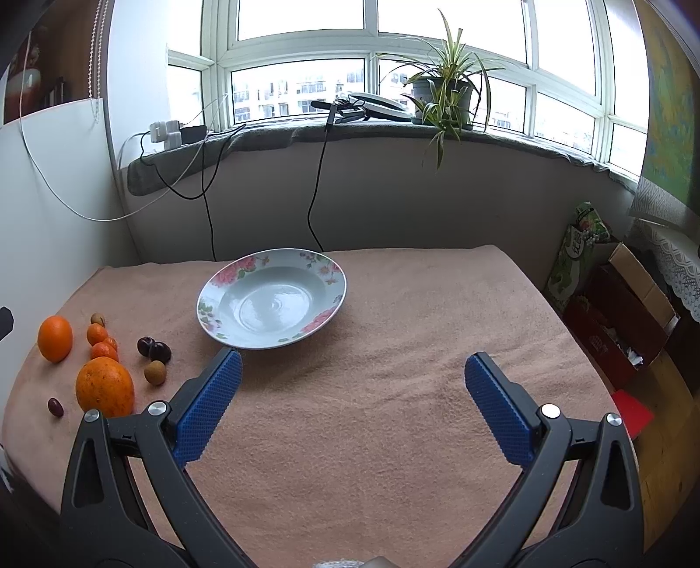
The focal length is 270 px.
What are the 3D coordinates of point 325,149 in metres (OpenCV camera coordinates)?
(-0.049, -0.236, 0.463)

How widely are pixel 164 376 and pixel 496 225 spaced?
69.0cm

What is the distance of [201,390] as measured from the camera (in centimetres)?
7.5

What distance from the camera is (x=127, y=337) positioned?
0.864ft

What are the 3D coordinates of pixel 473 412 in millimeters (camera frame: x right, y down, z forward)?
(103, 117, 192)

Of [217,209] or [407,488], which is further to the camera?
[217,209]

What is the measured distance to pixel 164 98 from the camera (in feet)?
1.804

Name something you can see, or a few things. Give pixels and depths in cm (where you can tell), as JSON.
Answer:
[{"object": "plate", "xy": [271, 303], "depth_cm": 32.0}, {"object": "fruits", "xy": [104, 385]}, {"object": "potted plant", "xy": [442, 96], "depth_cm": 34.3}]

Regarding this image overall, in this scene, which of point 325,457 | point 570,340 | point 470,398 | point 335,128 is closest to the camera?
point 325,457

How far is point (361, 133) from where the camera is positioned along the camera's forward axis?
1.477ft

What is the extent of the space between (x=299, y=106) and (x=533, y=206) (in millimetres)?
1080

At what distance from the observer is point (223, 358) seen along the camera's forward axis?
0.094 meters

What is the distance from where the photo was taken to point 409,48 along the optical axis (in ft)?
2.846

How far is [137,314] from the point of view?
0.300 meters

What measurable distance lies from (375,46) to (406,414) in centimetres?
131.2

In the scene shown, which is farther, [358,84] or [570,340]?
[358,84]

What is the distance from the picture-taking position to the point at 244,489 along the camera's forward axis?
0.462 feet

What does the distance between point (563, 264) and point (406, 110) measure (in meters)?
0.675
